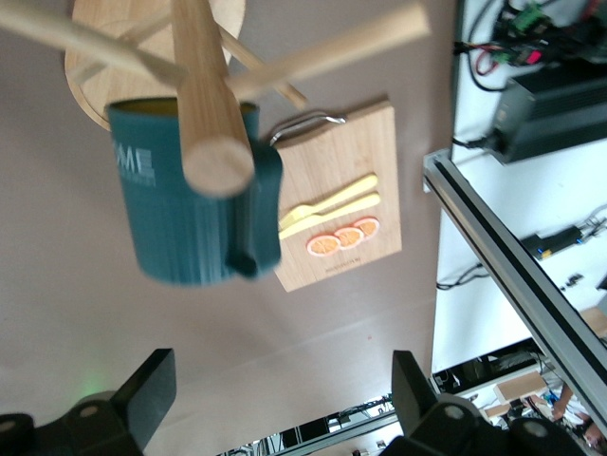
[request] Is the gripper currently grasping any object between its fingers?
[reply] No, the space between the gripper's fingers is empty.
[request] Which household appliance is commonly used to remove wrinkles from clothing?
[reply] A clothes iron
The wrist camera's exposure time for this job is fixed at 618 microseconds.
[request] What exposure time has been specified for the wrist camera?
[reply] 618 microseconds
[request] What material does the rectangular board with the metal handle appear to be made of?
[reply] Light-coloured wood
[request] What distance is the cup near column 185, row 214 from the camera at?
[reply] I'd estimate 6.5 in.
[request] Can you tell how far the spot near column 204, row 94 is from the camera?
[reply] Around 5.4 in.
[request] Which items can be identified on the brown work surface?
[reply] A mug, wooden boards, a wooden rack, yellow utensils and orange slices
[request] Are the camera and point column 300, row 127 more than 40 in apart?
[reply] no
